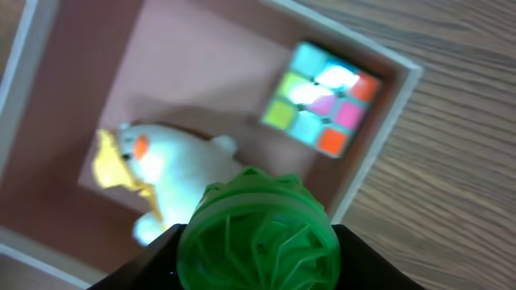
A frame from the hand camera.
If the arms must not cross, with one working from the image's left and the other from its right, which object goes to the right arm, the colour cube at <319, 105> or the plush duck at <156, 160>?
the colour cube

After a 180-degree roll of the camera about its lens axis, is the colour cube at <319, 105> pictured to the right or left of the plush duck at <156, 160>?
left

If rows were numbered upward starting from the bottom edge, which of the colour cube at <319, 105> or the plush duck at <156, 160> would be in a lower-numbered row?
the plush duck

